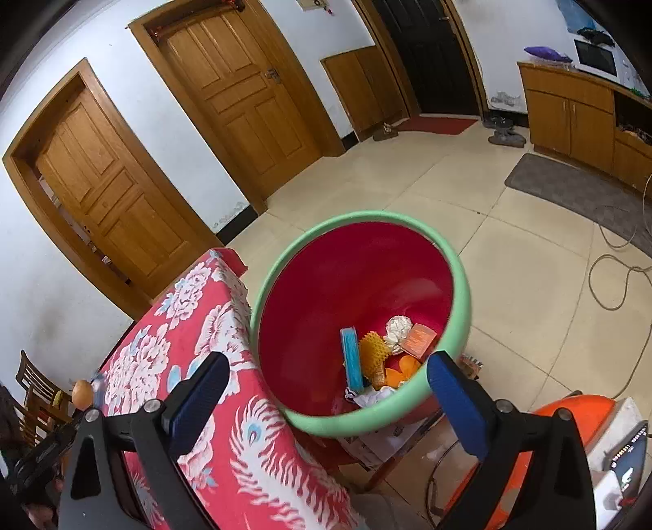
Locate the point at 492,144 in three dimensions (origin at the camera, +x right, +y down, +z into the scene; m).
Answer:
(1.113, -0.938, 1.213)

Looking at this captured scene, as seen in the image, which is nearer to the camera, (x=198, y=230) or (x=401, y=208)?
(x=401, y=208)

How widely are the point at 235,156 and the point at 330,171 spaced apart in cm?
78.7

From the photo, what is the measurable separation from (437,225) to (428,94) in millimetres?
1921

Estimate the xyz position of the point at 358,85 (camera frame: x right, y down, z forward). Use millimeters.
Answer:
(285, -1796, 1736)

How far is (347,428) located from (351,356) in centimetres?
20.0

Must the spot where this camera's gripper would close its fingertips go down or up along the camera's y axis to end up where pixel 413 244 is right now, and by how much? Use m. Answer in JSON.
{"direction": "up", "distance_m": 0.080}

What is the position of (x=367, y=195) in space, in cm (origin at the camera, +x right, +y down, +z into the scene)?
(23.6, -51.8, 138.9)

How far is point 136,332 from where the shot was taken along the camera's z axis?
389 mm

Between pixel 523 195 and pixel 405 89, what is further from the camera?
pixel 405 89

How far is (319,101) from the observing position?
1.676m

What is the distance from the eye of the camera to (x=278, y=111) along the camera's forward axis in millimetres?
1759

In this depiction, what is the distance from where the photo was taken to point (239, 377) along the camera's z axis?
208mm

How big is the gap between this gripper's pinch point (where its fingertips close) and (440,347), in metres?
0.081

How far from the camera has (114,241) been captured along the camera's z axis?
4.903ft

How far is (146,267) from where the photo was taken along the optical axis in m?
1.745

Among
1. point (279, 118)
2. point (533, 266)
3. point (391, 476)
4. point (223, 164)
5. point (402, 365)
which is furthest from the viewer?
point (279, 118)

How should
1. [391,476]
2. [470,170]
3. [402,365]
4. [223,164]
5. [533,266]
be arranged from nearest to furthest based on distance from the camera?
[402,365], [391,476], [533,266], [470,170], [223,164]

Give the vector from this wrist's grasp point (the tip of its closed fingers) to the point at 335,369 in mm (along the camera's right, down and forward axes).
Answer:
(13, 108, 277)

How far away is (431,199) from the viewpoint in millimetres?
1111

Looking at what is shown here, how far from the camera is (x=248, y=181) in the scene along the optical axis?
1.720 metres

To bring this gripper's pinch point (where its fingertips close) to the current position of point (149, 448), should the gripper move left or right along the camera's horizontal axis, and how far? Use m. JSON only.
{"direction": "left", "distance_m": 0.051}

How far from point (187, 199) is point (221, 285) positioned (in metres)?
1.565

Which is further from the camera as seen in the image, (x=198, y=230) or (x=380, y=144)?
(x=380, y=144)

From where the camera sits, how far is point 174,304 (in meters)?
0.371

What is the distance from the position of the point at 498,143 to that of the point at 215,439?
1.916m

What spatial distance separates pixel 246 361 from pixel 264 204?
185.1 centimetres
